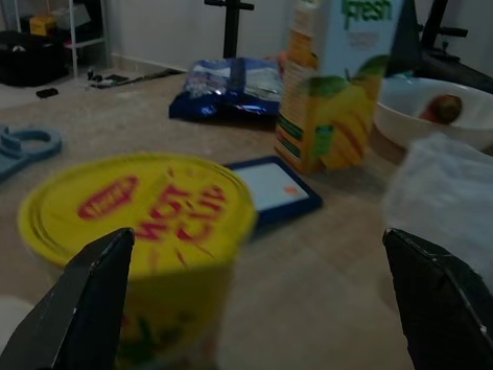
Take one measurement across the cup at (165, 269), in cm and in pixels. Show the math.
True size: about 10.9 cm
Edge pixels: (105, 159), (214, 357)
Size in the image = sqrt((214 - 105)^2 + (357 - 159)^2) = 226 px
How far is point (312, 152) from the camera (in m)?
0.403
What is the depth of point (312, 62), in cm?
36.5
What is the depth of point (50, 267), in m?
0.147
